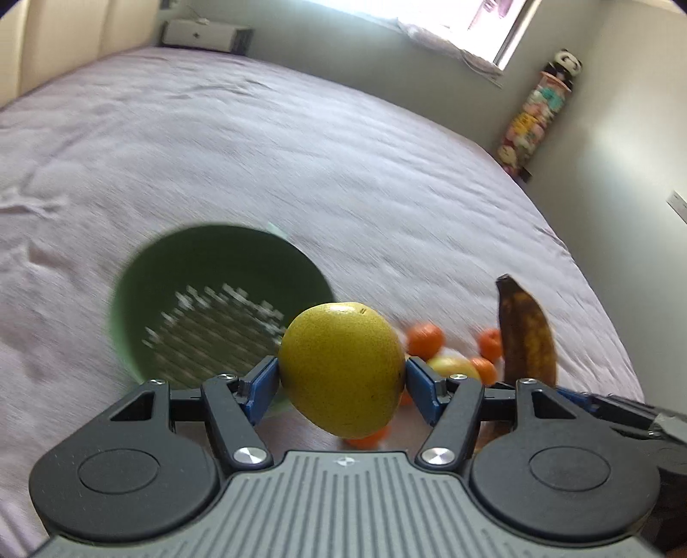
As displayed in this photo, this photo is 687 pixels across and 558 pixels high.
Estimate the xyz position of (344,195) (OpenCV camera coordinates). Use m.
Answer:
(-0.002, -0.167, 0.564)

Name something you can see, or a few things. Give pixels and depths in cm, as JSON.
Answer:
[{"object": "green colander", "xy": [215, 301], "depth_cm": 32.1}, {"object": "yellow-green apple", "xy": [344, 369], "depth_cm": 12.4}]

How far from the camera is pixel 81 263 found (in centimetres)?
27.2

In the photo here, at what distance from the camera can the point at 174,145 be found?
1.612 ft

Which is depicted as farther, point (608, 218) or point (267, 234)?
point (608, 218)

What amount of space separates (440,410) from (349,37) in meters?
2.244

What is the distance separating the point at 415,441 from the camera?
0.296m

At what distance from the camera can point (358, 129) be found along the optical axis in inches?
33.93

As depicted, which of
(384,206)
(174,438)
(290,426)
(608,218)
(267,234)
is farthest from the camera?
(608,218)

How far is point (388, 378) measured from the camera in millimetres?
128

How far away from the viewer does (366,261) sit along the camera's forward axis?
1.494ft

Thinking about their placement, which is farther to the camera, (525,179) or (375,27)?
(525,179)

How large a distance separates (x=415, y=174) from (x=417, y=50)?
159.4 centimetres

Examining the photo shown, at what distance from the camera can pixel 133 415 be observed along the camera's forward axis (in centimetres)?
7.3

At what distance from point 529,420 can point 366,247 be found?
42.1 centimetres

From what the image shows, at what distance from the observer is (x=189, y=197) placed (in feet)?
1.350

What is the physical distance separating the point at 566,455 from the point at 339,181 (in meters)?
0.597

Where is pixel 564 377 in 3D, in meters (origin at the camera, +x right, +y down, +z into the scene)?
(0.381, 0.156, 0.449)
